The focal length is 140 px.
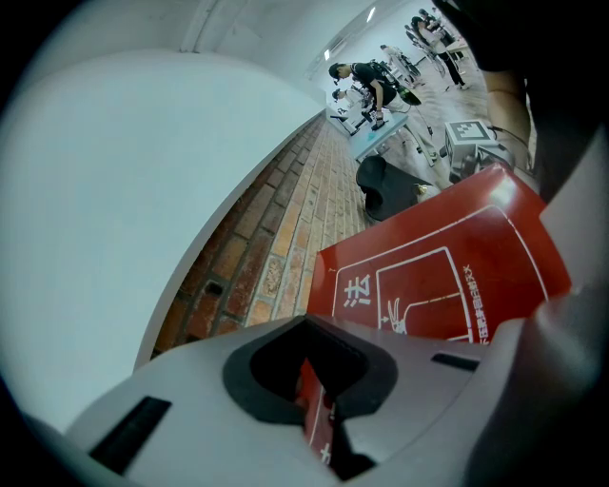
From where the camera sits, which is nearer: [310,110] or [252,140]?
[252,140]

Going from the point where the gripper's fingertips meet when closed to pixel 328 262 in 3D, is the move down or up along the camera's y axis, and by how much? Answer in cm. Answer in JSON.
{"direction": "up", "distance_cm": 3.4}

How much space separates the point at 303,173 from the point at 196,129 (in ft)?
1.67

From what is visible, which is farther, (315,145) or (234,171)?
(315,145)

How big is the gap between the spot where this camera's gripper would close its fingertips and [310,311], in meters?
0.03

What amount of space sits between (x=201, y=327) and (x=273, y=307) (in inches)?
6.46

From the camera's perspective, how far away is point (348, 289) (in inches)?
4.75

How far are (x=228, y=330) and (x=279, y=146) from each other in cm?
53.1

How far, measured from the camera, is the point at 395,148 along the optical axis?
7.411 ft

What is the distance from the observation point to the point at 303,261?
1.446 feet

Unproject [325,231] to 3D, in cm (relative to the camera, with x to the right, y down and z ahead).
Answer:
(8.5, -5.0, 57.6)

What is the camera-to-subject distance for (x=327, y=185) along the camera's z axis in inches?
30.42

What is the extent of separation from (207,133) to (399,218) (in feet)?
1.29

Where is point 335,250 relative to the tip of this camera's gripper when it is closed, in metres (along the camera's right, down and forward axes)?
(0.023, -0.046, 0.036)

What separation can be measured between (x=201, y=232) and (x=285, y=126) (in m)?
0.56

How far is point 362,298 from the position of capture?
0.362 ft

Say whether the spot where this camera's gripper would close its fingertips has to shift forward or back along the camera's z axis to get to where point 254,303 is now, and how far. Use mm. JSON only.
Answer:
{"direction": "forward", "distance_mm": 191}

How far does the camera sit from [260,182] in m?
0.46

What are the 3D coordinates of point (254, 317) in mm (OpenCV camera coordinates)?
(-112, 163, 289)

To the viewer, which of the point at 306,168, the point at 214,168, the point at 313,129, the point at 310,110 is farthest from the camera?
the point at 313,129

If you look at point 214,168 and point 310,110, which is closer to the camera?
point 214,168

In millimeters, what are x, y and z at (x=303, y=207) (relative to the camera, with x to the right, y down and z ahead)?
(-8, -141, 550)

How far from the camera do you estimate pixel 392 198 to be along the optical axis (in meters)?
0.74

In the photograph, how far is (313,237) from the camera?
0.52 m

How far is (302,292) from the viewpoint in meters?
0.39

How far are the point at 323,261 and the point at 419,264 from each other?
92 mm

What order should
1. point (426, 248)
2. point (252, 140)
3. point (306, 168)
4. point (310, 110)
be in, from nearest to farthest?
1. point (426, 248)
2. point (252, 140)
3. point (306, 168)
4. point (310, 110)
